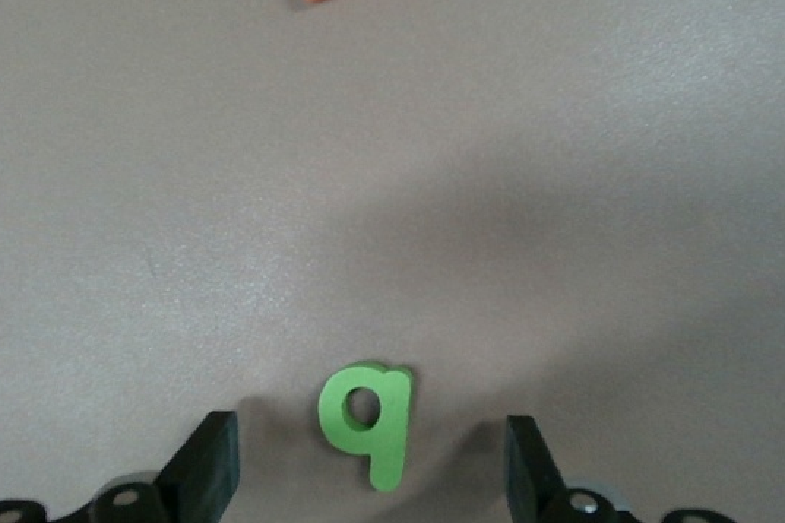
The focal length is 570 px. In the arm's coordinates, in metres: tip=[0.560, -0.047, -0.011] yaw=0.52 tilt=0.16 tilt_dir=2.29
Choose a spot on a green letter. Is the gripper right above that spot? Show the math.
Green letter: pixel (380, 441)
Where the gripper would land: (371, 451)
Gap right in the image ≈ 0.003 m
Gap up in the image ≈ 0.006 m
Image right, in the arm's axes = (cos(yaw), sin(yaw)) = (cos(0.52), sin(0.52)) = (0.868, 0.497)
Image up, in the arm's axes = (-sin(yaw), cos(yaw)) = (-0.497, 0.868)
Move = gap right * image right + gap up * image up = 0.003 * (0.868, 0.497) + 0.006 * (-0.497, 0.868) = (0.000, 0.007) m
Target = tip + move = (0.560, -0.047) + (0.000, 0.007) = (0.560, -0.040) m
Length of the move = sqrt(0.000^2 + 0.007^2) = 0.007 m
Lined up (within 0.02 m)? 0.007 < 0.02, so yes
